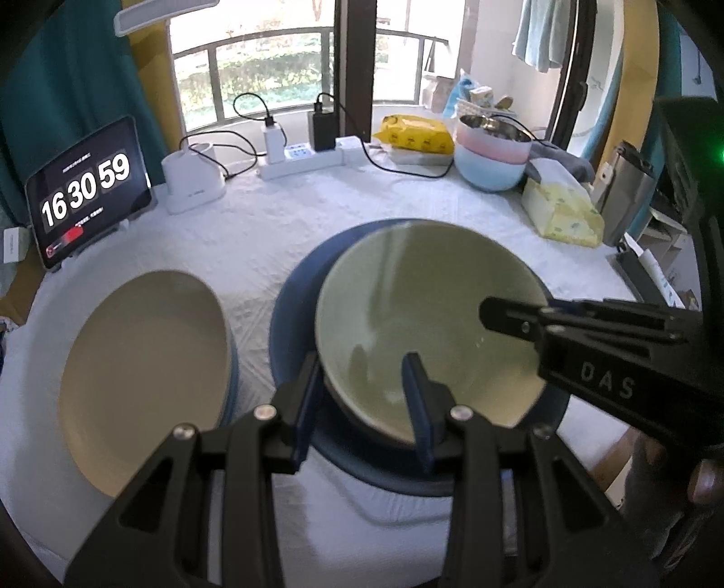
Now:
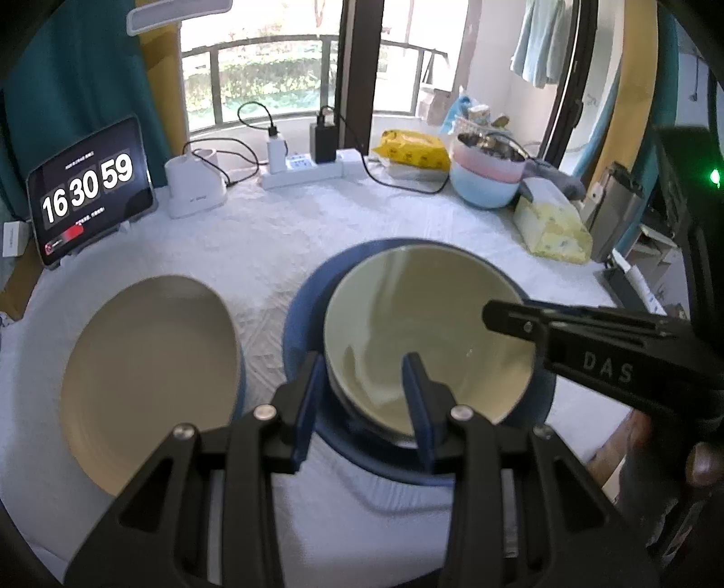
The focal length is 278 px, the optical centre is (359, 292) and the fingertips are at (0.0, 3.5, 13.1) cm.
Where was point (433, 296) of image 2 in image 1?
[436, 280]
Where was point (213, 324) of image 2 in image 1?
[206, 321]
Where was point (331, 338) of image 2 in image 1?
[323, 329]
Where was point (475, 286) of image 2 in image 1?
[483, 269]
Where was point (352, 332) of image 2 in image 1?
[349, 322]
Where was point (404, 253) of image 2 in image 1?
[403, 231]
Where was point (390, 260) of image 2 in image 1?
[389, 239]
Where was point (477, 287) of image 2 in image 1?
[485, 271]
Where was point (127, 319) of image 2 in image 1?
[123, 318]
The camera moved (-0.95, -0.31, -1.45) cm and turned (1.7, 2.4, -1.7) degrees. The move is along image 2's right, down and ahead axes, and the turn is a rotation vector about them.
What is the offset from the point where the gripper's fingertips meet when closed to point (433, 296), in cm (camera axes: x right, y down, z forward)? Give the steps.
In image 1: (436, 280)
Lens distortion: small
Without the rotation = (436, 280) rotated by (-1.7, -2.4, 1.7) degrees = (424, 290)
Disparity in x = 424 - 433 = -9 px, too small to triangulate
Depth by eye ~ 16.8 cm
Right of the camera = (x - centre x) * depth / focal length = (433 - 359) * 16.8 / 278 = 4.5 cm
Down from the camera = (y - centre y) * depth / focal length = (296 - 292) * 16.8 / 278 = 0.2 cm
From the fingertips = (right, down, depth) - fingertips = (4.5, 0.2, 16.8) - (0.0, 3.5, 13.1) = (4.5, -3.3, 3.7) cm
Between the fingers? no
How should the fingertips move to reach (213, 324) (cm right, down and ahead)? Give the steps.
In image 1: (206, 321)
Lens distortion: too large to triangulate
Depth by eye ~ 20.2 cm
Right of the camera ~ -11.8 cm
Down from the camera ~ 2.7 cm
From the fingertips = (right, down, depth) - fingertips = (-11.8, 2.7, 20.2) - (0.0, 3.5, 13.1) = (-11.8, -0.8, 7.1) cm
Between the fingers? no
